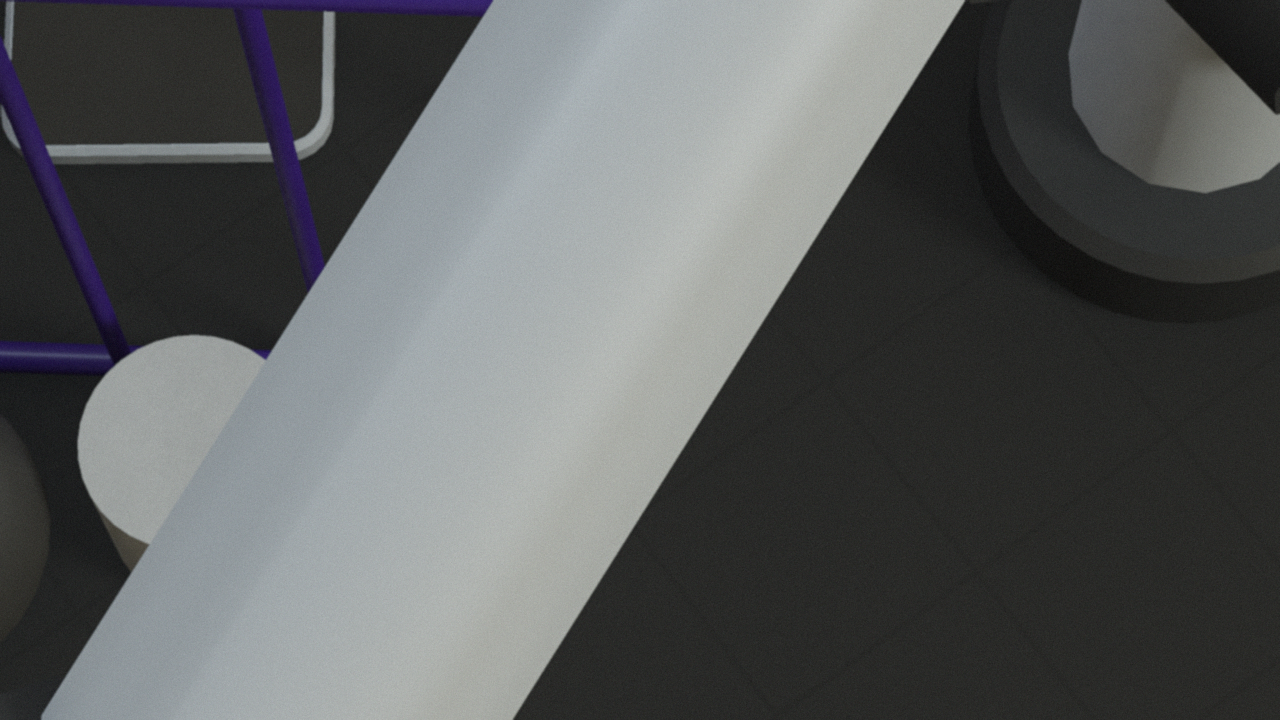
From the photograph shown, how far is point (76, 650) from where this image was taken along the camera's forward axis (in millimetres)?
854

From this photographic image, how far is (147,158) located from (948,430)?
19.2 centimetres

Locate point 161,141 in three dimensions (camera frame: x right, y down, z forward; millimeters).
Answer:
(-108, -49, 883)

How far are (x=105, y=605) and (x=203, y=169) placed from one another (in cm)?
10.4

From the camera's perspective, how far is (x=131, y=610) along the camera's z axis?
0.522 m

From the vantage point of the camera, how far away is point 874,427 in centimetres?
86.9

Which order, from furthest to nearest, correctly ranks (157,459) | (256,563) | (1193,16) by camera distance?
(157,459) > (1193,16) > (256,563)

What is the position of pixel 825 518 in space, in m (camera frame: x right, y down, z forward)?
(0.041, 0.035, 0.863)

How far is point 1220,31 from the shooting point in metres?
0.731

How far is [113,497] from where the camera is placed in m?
0.815

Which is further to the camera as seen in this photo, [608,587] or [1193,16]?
[608,587]

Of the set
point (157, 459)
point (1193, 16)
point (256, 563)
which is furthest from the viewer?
point (157, 459)

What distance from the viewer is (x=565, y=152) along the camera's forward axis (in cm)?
51.1

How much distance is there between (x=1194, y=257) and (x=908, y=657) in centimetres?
10.7

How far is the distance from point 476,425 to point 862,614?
35.7 cm

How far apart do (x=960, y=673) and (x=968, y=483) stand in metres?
0.043

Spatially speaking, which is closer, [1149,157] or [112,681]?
[112,681]

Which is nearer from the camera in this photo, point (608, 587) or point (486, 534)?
point (486, 534)

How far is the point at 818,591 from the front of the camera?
2.813 ft

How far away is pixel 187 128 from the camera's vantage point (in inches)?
34.81

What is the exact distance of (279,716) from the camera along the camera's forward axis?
0.508 meters

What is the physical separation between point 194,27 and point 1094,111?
0.207 meters

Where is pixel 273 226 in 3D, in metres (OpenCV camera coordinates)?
(-0.083, -0.030, 0.885)
